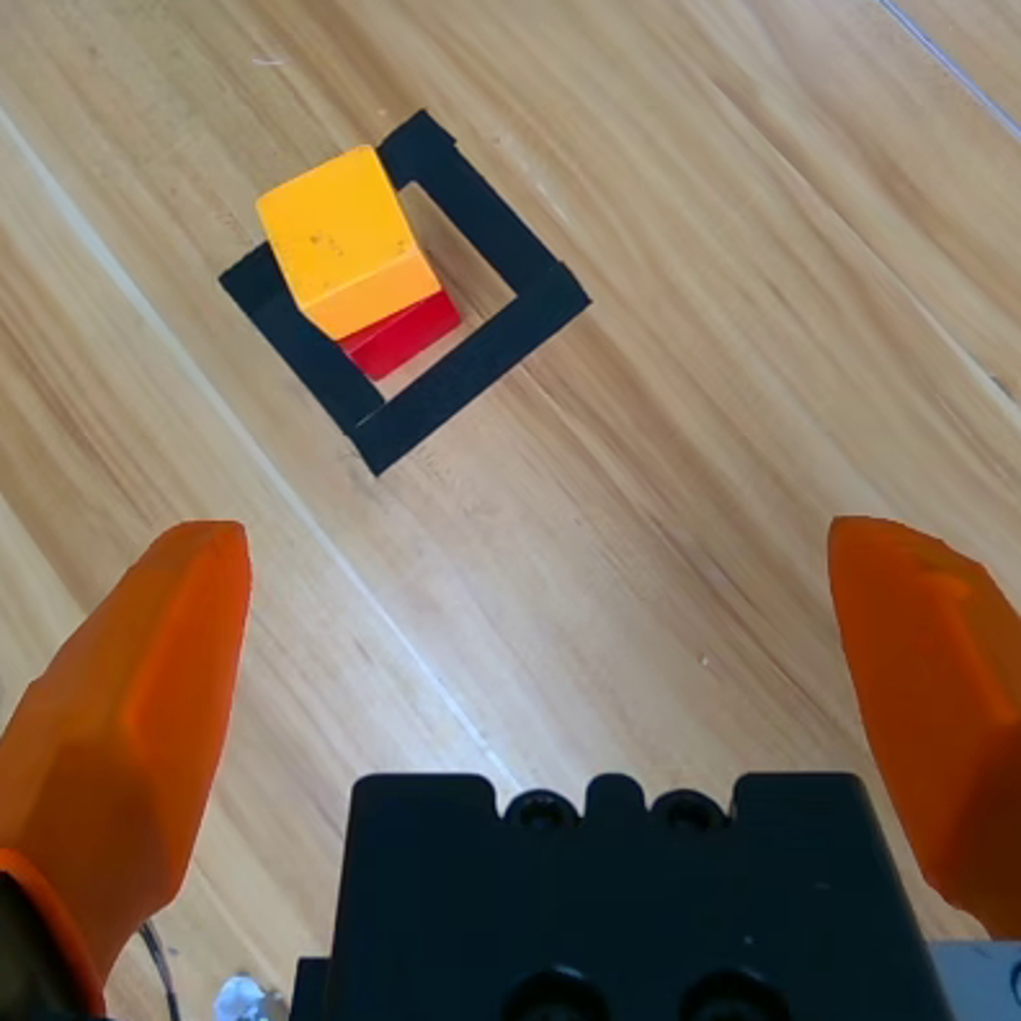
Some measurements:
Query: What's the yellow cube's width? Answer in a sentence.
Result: That'd be about 4.0 centimeters.
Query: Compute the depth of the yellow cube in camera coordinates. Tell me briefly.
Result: Somewhere near 30.0 centimeters.
